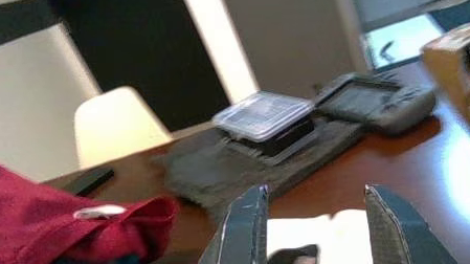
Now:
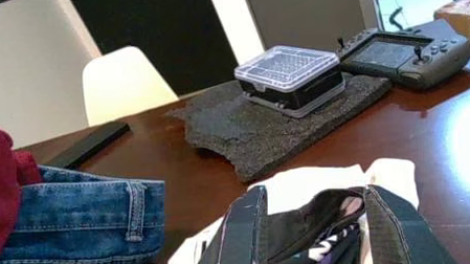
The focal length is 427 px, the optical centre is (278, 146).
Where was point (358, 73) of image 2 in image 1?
[333, 119]
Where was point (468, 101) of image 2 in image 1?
[435, 147]
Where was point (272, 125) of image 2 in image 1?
[248, 172]
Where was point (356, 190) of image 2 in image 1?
[310, 247]
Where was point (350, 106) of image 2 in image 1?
[322, 153]
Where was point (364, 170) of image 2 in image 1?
[331, 219]
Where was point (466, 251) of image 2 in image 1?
out of view
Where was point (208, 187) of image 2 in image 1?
[184, 235]
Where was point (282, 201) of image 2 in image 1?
hidden
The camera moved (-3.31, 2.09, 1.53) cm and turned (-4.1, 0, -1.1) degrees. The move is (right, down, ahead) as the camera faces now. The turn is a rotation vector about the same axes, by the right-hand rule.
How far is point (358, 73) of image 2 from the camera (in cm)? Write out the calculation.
Same point in image 1: (333, 119)
Lens distortion: small
Without the rotation = (333, 119) rotated by (4.1, 0, 1.1) degrees = (334, 89)
Shift in x = 334 - 358 = -24 px
Pixels from centre = 334 - 278 = 56 px
Depth = (focal length · move right - pixels from centre · move ahead) / shift = (427 · (-3.31) - 56 · 1.53) / (-24) = (-1413.37 - 85.68) / (-24) = -1499.05 / (-24) = 62.5 cm
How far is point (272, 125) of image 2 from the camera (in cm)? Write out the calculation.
Same point in image 1: (248, 172)
Lens distortion: small
Without the rotation = (248, 172) rotated by (4.1, 0, 1.1) degrees = (248, 141)
Shift in x = 248 - 272 = -24 px
Pixels from centre = 248 - 278 = -30 px
Depth = (focal length · move right - pixels from centre · move ahead) / shift = (427 · (-3.31) - (-30) · 1.53) / (-24) = (-1413.37 - (-45.9)) / (-24) = -1367.47 / (-24) = 57.0 cm
